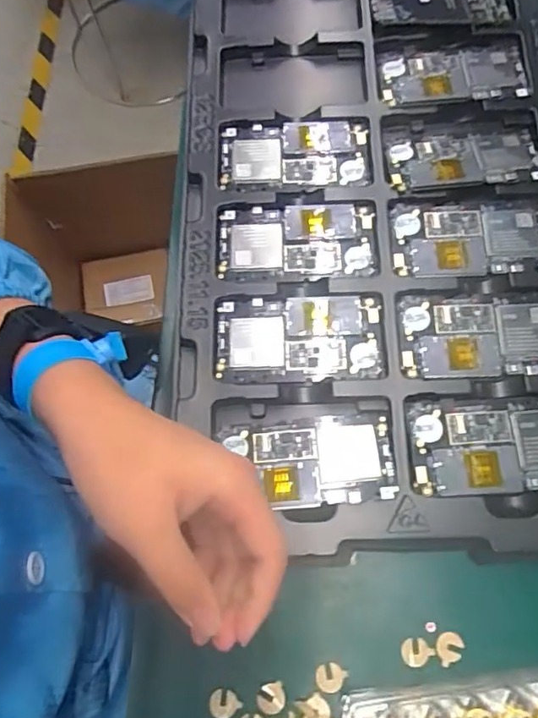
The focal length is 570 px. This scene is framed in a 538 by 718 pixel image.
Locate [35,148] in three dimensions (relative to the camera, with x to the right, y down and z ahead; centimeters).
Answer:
(-56.4, -51.1, 140.5)

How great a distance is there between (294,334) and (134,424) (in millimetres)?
168

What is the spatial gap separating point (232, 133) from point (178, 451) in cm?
31.2

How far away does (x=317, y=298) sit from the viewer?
449 millimetres

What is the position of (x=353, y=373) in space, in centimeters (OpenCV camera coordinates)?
(6.4, 1.1, 43.2)

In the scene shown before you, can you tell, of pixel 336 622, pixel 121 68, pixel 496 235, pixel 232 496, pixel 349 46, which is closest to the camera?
pixel 232 496

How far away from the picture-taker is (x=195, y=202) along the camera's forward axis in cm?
48.4

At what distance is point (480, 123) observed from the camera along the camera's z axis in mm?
487

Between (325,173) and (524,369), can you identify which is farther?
(325,173)

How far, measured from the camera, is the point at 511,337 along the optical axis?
16.81 inches

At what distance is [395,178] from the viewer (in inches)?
18.58

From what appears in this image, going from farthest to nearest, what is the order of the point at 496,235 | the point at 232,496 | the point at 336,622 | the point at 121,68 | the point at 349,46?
the point at 121,68 → the point at 349,46 → the point at 496,235 → the point at 336,622 → the point at 232,496

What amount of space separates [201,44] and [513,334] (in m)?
0.39

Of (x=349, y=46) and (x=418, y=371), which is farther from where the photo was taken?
(x=349, y=46)

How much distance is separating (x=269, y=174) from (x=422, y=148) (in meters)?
0.13

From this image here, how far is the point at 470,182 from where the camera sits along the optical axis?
46.2cm

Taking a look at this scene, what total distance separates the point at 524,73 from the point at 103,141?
1143mm

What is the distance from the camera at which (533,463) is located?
0.40 meters

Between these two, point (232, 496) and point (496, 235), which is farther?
point (496, 235)

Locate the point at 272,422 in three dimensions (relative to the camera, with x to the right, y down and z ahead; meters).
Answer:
(0.003, 0.047, 0.426)

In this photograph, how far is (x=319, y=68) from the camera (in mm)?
524

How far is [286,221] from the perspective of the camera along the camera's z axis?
47.3cm

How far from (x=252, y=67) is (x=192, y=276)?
0.730 ft
